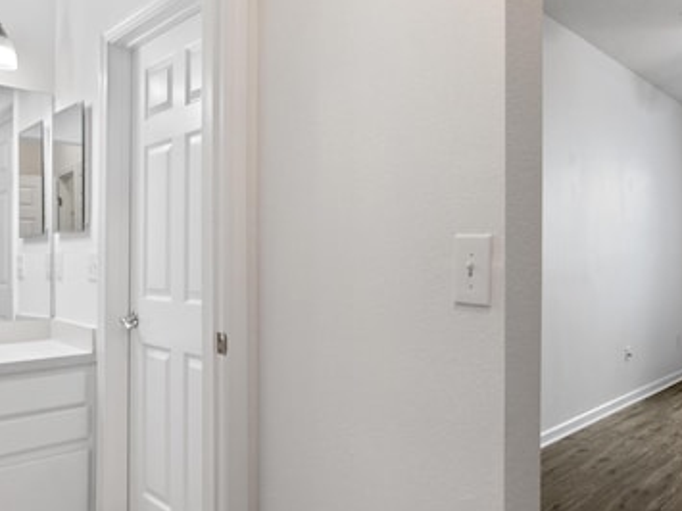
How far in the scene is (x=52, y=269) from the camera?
9.72 ft

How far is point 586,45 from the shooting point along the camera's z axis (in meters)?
3.75

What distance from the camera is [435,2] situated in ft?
3.60

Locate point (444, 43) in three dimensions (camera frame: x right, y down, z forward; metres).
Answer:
(0.20, -0.41, 1.08)

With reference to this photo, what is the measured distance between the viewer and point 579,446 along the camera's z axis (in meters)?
3.40

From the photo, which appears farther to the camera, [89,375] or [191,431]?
[89,375]

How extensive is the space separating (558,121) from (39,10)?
9.37ft

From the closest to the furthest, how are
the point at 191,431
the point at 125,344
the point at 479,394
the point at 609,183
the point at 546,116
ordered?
the point at 479,394
the point at 191,431
the point at 125,344
the point at 546,116
the point at 609,183

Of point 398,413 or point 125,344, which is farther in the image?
point 125,344

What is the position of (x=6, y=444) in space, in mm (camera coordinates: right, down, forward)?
(-1246, 724, 2477)

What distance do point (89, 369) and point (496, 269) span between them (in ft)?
7.13

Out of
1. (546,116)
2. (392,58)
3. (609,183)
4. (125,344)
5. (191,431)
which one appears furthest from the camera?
(609,183)

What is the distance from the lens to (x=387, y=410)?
1.21 metres

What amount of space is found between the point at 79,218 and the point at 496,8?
2235mm

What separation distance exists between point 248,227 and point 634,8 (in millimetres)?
2910

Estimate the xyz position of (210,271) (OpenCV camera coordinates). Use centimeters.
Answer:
(-33, 4, 159)

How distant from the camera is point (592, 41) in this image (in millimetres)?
3733

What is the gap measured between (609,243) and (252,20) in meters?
3.34

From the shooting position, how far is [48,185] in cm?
293

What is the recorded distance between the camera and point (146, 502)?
251cm

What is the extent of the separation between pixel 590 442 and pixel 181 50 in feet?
10.4

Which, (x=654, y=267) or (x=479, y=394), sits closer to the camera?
(x=479, y=394)

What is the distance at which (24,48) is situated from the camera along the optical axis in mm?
2961
